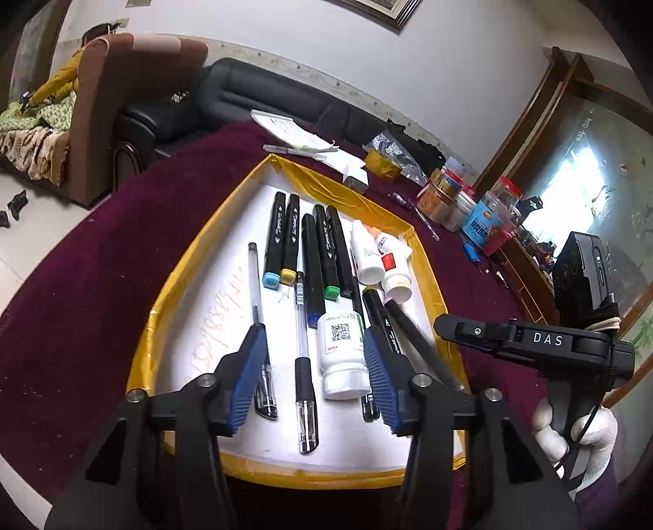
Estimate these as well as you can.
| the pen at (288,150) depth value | 43.3 cm |
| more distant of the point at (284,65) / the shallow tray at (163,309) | the point at (284,65) |
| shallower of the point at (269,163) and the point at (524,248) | the point at (269,163) |
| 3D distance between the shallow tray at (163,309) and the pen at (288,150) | 40.6 cm |
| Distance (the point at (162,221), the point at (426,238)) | 45.5 cm |
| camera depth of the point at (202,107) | 114.0 cm |
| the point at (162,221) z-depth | 18.7 cm |
